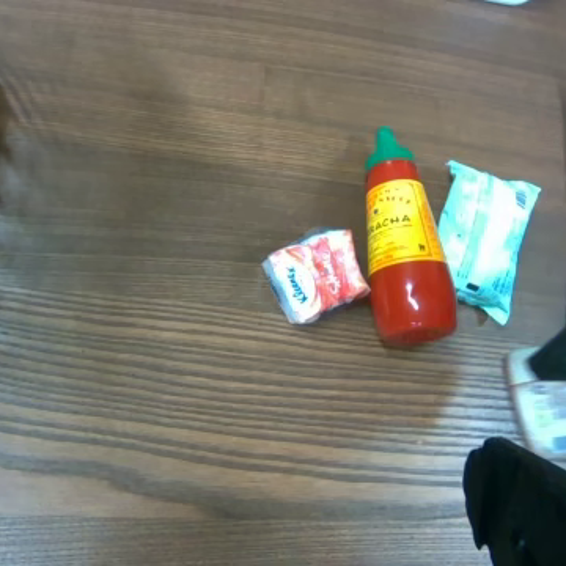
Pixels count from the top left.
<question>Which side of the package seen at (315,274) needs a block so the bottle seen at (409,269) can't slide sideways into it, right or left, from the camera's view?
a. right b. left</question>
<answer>a</answer>
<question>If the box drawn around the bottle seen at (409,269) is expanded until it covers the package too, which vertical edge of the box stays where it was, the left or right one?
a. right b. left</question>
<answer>a</answer>
